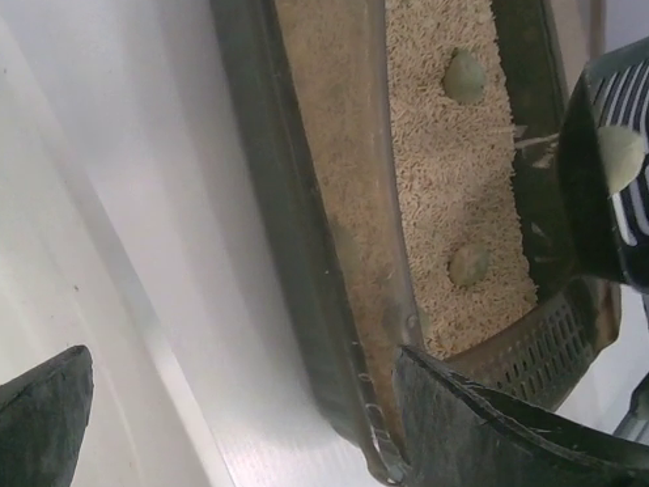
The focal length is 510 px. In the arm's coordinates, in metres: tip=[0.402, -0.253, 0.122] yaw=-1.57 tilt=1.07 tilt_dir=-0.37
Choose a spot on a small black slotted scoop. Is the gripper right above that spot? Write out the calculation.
Small black slotted scoop: at (618, 228)
Where the gripper would land: (118, 350)
Error right in the image ~ 0.190 m
Error up in the image ~ 0.056 m
Image right, in the arm's axes = (cos(yaw), sin(yaw)) = (cos(-1.57), sin(-1.57)) = (0.001, -1.000)
Image up, in the arm's axes = (-sin(yaw), cos(yaw)) = (1.000, 0.001)
Move = error right * image right + error up * image up = 0.190 * (0.001, -1.000) + 0.056 * (1.000, 0.001) = (0.056, -0.190) m
New position = tip + move = (0.402, -0.253) + (0.056, -0.190) = (0.458, -0.443) m
Length of the move = sqrt(0.056**2 + (-0.190)**2) = 0.198 m
Lined up (within 0.02 m)? 0.198 >= 0.02, so no
